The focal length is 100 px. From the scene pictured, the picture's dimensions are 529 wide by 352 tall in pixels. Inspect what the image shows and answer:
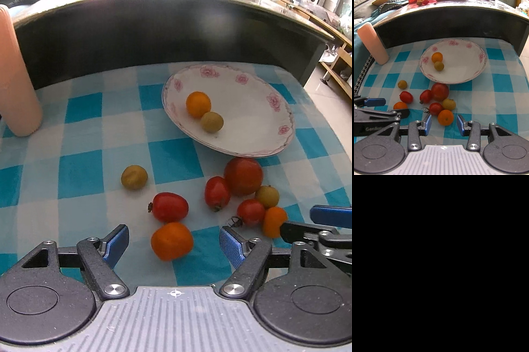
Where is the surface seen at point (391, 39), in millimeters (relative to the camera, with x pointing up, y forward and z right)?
(222, 375, -224)

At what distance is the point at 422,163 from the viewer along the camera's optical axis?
0.135 feet

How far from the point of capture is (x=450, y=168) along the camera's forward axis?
0.037 meters

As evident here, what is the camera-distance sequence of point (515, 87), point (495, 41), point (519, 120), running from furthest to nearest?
point (495, 41), point (515, 87), point (519, 120)

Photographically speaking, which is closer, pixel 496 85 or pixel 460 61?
pixel 496 85

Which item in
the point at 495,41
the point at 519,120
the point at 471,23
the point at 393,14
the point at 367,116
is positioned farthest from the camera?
the point at 393,14

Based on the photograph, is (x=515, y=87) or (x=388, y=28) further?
(x=388, y=28)

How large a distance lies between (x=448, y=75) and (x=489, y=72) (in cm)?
11.6

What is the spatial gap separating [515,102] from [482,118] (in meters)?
0.096

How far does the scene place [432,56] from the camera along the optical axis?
11.01 inches

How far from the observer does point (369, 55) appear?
344mm

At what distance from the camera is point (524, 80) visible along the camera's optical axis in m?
0.216

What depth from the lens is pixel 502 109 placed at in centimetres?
19.5

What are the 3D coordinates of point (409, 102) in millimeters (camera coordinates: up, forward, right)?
(-36, 237, -80)

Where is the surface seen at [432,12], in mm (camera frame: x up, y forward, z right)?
(248, 260, -32)

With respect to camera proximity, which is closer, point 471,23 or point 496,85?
point 496,85

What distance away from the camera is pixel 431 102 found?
0.779ft

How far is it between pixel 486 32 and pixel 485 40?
3.3cm

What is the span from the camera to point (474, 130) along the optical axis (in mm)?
77

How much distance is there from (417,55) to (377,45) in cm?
16.0

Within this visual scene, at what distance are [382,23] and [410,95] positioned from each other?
326 millimetres

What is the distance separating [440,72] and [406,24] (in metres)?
0.240

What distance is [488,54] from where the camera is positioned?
0.287 metres
